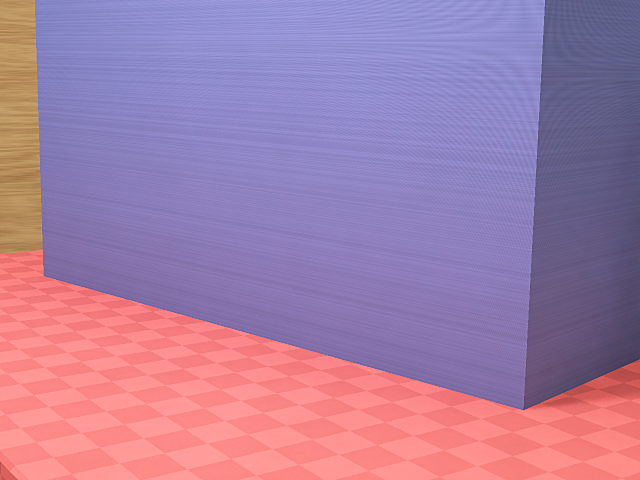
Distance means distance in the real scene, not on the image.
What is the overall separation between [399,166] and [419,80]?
1.70 inches

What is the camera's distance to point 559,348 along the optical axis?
48.7 cm

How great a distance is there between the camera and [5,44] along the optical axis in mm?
3001

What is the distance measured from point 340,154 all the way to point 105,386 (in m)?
0.165

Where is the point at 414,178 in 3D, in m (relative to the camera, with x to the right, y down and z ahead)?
(0.046, -0.030, 0.497)

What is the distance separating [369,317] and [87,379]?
0.475 feet

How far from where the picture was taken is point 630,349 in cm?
54.4

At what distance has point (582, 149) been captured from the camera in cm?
47.8

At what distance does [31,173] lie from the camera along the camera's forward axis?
309.3 centimetres

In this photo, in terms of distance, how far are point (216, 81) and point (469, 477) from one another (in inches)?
11.42

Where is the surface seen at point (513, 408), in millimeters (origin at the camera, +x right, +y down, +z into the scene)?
(89, 78, 472)

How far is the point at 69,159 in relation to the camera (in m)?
0.698

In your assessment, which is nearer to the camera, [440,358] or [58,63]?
[440,358]

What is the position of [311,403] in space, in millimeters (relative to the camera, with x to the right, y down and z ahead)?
(-4, 76, 475)

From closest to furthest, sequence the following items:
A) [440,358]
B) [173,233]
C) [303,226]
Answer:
[440,358] < [303,226] < [173,233]

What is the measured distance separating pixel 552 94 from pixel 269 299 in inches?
8.12

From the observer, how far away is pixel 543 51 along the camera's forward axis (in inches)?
17.42

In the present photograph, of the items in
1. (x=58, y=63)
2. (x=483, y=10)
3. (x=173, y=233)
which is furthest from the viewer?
(x=58, y=63)

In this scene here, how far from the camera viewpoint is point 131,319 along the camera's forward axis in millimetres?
621

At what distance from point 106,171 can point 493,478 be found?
372 millimetres

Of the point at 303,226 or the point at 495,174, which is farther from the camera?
the point at 303,226

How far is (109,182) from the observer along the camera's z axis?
0.669 meters
